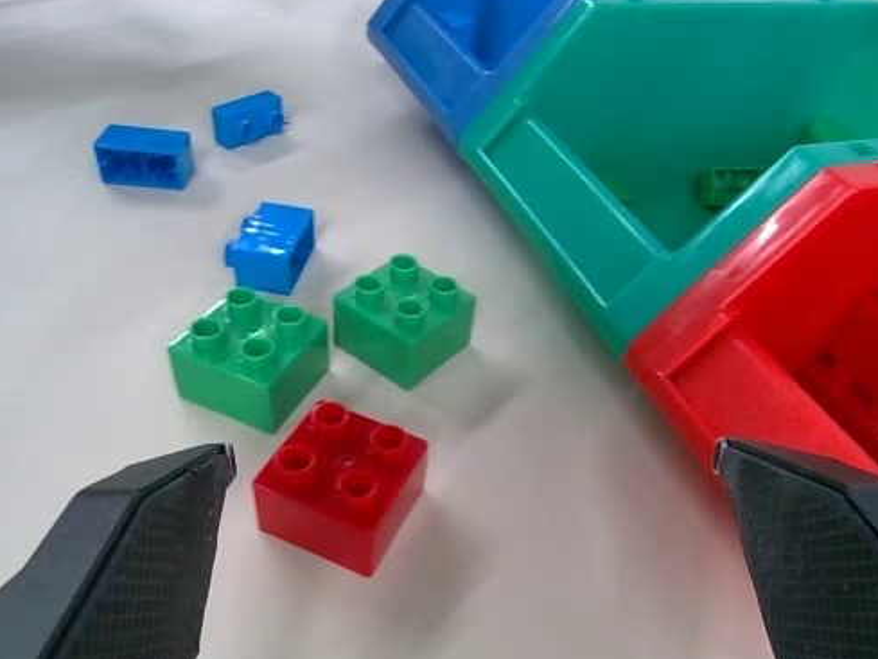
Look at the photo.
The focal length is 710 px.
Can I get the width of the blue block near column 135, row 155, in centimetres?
It's about 2.2 centimetres across.
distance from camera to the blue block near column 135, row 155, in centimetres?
I'd say 27.2 centimetres.
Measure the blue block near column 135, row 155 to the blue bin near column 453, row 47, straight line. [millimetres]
Best guess: 132 millimetres.
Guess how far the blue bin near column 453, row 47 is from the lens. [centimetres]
Roughly 28.3 centimetres from the viewpoint.
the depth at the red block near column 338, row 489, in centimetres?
The camera is 15.9 centimetres from the red block near column 338, row 489.
